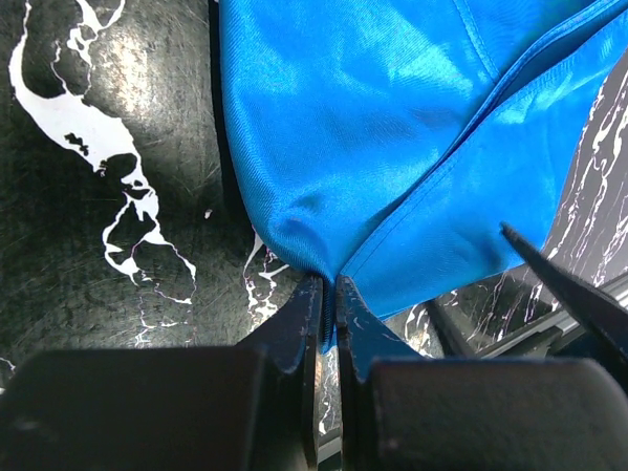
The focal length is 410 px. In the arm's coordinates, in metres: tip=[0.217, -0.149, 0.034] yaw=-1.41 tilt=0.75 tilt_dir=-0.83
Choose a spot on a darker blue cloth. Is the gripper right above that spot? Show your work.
Darker blue cloth: pixel (406, 109)
Where the gripper would land: (323, 275)
Error right in the image ≈ 0.054 m
Error up in the image ≈ 0.052 m
Image right, in the arm's axes = (cos(yaw), sin(yaw)) = (cos(-1.41), sin(-1.41)) = (0.160, -0.987)
Image up, in the arm's axes = (-sin(yaw), cos(yaw)) = (0.987, 0.160)
Move = error right × image right + error up × image up = 0.054 × (0.160, -0.987) + 0.052 × (0.987, 0.160) = (0.060, -0.045) m
Target = tip + move = (0.217, -0.149) + (0.060, -0.045) = (0.277, -0.194) m
Length of the move = √(0.060² + (-0.045)²) = 0.075 m
Lined up (within 0.02 m)? 0.075 ≥ 0.02, so no
